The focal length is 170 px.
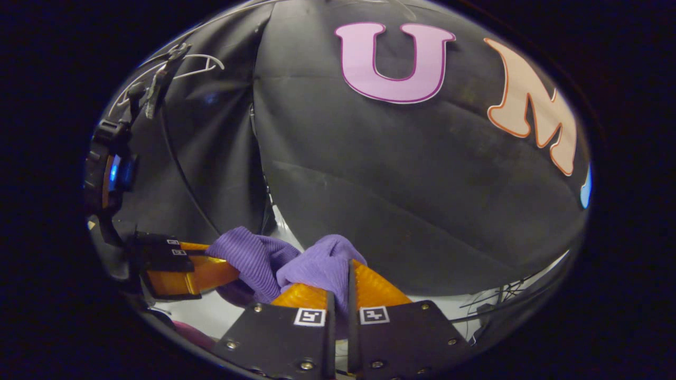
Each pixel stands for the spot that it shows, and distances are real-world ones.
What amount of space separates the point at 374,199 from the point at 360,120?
0.834 feet

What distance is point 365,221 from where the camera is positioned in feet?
1.803

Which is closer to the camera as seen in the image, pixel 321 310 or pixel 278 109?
pixel 321 310

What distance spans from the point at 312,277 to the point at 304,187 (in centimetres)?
53.0

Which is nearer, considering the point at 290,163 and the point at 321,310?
the point at 321,310

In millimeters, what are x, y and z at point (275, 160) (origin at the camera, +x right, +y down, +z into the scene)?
(-247, -149, 617)

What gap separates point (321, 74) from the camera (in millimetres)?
345

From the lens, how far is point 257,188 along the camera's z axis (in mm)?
728

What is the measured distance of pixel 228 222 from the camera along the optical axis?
626 mm

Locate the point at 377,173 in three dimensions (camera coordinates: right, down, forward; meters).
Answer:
(0.102, -0.063, 0.439)

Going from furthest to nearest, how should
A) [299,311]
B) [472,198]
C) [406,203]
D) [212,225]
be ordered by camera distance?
[212,225] > [406,203] > [472,198] > [299,311]

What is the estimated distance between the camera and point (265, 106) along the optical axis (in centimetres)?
49.1

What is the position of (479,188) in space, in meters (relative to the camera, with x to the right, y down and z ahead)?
(0.332, -0.017, 0.297)

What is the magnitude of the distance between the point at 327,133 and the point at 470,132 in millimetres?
368

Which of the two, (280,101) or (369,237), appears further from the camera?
(369,237)

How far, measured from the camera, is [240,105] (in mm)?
465

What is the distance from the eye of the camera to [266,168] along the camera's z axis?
679mm

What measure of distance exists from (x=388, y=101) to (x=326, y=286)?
0.396 meters

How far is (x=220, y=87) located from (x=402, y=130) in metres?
0.591

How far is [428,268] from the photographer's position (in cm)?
50.5

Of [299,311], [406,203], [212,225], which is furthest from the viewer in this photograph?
[212,225]

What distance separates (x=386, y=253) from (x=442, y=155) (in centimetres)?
43.7

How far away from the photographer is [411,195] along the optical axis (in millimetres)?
416
